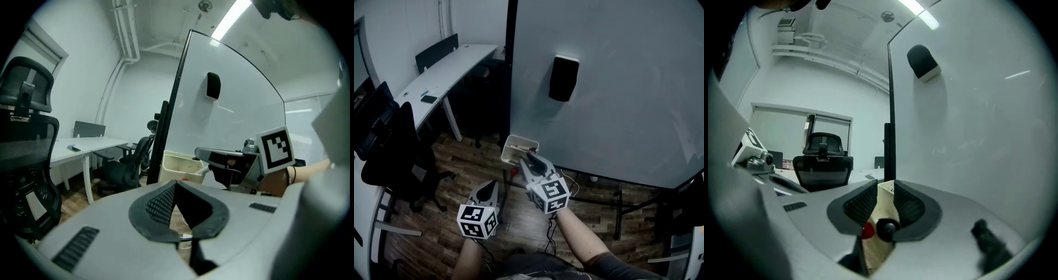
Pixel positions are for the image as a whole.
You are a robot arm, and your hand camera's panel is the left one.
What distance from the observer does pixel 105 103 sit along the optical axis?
4.811ft

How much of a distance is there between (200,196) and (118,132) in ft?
6.939

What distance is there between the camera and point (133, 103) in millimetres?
1696

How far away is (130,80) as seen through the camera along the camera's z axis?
1.635 m

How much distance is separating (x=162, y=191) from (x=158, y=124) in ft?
0.728

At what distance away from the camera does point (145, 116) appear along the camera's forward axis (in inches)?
68.91

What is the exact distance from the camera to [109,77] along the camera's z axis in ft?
4.186

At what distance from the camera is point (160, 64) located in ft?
5.582

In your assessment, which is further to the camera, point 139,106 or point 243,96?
point 139,106

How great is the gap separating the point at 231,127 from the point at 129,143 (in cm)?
192.6

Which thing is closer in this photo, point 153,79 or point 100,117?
point 100,117

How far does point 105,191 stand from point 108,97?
6.326ft

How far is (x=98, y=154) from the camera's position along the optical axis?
0.674m

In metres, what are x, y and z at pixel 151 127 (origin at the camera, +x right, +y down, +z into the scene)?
(-0.294, -0.163, 1.031)

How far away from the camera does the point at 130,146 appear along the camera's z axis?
1764mm

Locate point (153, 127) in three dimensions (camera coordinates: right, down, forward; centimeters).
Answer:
(-26.4, -16.2, 102.9)

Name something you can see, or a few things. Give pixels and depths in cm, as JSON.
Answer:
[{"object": "marker", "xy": [205, 171], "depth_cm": 20.0}, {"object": "tray", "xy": [178, 163], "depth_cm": 24.1}]

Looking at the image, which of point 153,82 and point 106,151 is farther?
point 153,82
